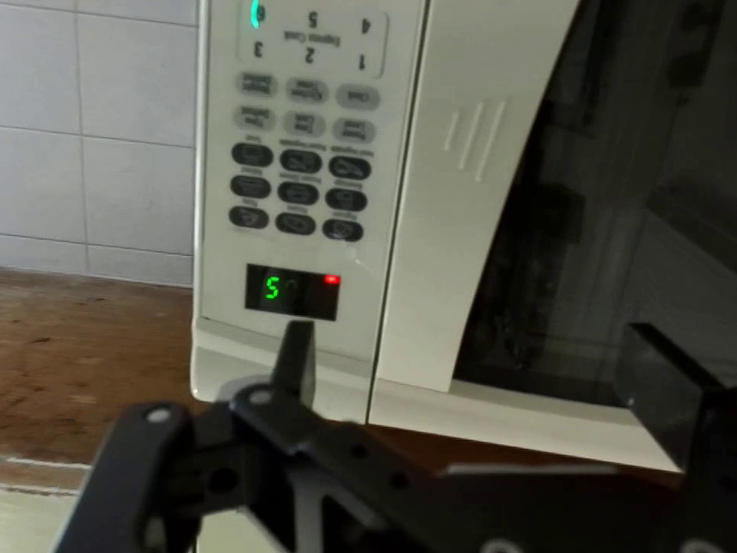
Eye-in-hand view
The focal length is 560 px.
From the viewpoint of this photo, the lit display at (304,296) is 207 millimeters away.
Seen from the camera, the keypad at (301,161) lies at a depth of 194 millimeters.
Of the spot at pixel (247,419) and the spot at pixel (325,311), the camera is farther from the spot at pixel (325,311).
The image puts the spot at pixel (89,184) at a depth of 549 millimeters.
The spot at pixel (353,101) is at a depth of 187 millimeters.
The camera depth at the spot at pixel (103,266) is 573 millimeters.
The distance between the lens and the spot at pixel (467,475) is 93 millimeters.
